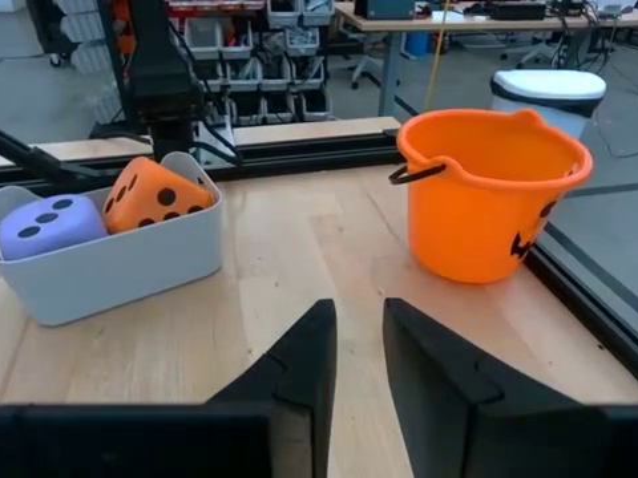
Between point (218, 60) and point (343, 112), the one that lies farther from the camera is point (343, 112).
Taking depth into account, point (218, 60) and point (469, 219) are 1.968 m apart.
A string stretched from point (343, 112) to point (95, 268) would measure 2.761 m.
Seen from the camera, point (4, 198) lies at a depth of 0.405 m.
